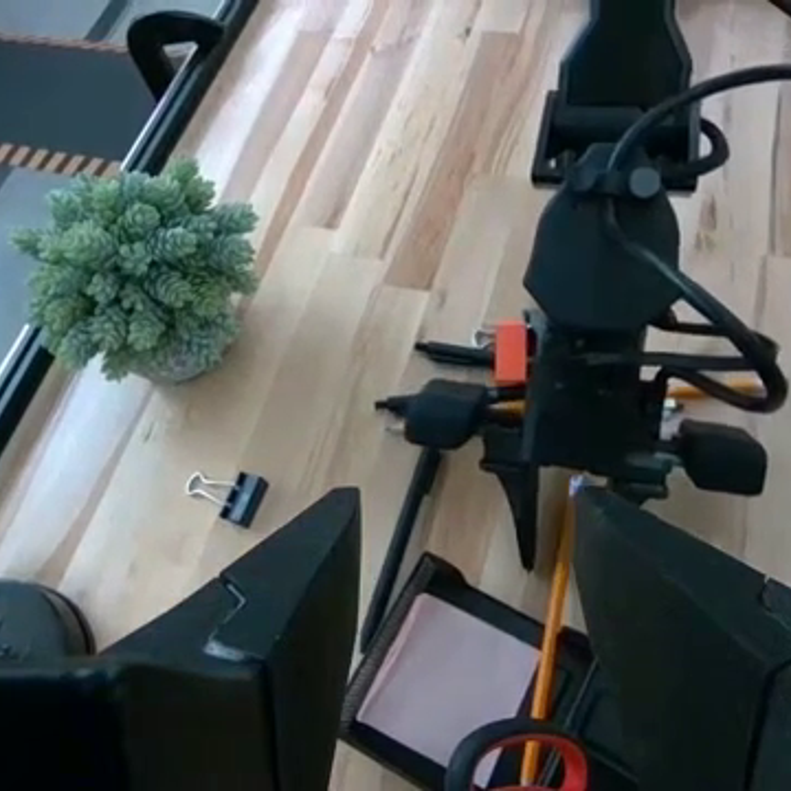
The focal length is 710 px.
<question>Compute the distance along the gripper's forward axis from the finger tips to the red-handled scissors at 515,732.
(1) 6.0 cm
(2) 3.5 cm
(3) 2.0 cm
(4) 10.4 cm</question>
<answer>4</answer>
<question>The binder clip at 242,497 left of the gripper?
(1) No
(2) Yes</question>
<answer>2</answer>
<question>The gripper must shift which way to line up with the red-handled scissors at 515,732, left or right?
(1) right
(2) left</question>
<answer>1</answer>
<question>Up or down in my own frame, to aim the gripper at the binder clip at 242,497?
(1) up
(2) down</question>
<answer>2</answer>
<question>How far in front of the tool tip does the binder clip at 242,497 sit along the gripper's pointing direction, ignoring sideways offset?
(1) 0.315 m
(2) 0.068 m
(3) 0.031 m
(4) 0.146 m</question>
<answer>1</answer>
